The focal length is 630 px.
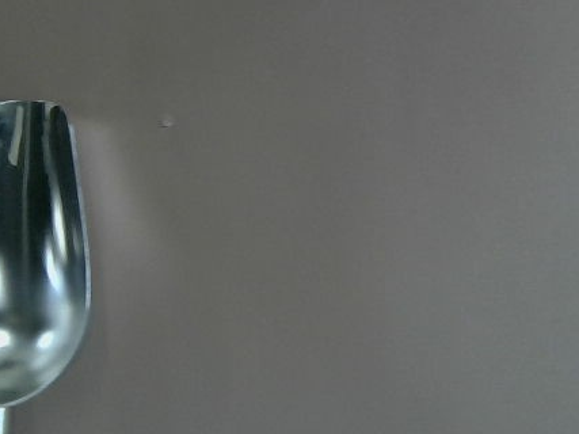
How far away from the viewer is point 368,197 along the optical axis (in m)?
0.31

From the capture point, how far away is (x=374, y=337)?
0.32 metres

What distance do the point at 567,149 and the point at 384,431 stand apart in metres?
0.17

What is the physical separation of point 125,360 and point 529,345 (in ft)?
0.67

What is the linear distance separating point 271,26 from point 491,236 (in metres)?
0.15

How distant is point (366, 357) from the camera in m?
0.32

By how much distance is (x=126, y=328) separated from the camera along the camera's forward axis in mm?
330

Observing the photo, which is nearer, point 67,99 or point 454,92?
point 454,92

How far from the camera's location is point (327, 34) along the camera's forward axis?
0.976 feet

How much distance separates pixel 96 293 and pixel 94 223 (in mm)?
37

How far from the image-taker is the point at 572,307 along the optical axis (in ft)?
0.99

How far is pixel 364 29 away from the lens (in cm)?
29.5

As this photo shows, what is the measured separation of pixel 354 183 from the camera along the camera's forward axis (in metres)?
0.31

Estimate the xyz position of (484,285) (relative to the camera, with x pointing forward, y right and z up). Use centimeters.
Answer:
(30.5, 9.5, -3.3)

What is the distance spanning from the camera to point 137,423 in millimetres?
335

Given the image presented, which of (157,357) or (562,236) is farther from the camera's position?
(157,357)

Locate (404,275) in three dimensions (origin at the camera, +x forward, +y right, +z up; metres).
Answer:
(0.309, 0.057, -0.029)

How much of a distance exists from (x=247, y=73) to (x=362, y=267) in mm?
111

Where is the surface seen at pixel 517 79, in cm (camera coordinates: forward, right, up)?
(29.0, 10.7, 6.5)

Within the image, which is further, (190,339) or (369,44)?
(190,339)

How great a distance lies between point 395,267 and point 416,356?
1.79 inches
